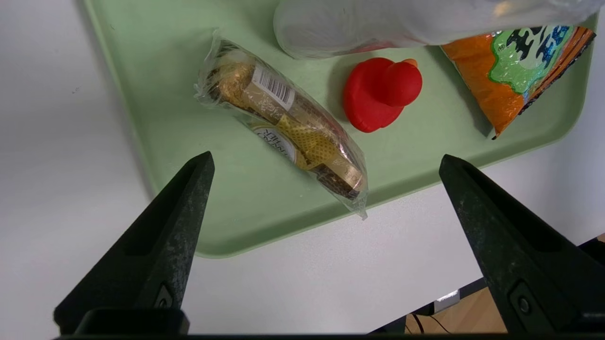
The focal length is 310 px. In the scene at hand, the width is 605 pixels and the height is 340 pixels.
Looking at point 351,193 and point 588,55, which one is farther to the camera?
point 588,55

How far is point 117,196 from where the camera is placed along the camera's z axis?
0.180m

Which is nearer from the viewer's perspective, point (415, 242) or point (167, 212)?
point (167, 212)

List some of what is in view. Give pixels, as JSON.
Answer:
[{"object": "clear-wrapped bar", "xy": [289, 123]}]

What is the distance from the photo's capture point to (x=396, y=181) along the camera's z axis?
0.248 m

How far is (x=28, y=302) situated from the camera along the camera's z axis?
6.99 inches

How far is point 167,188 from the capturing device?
0.322 feet

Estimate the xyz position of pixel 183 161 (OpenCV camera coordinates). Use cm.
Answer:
(-7.2, -0.7, 18.5)

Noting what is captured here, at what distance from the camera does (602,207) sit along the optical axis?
379 millimetres

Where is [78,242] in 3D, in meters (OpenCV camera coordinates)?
(-0.132, 0.041, 0.178)

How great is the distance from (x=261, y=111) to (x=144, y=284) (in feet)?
0.338

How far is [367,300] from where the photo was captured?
10.88 inches

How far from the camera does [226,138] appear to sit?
19.1 cm

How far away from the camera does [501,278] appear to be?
0.085 meters

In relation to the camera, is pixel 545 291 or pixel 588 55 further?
pixel 588 55

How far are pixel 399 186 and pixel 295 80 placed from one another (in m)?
0.122

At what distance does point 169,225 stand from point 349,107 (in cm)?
14.2

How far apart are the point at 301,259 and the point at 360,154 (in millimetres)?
97
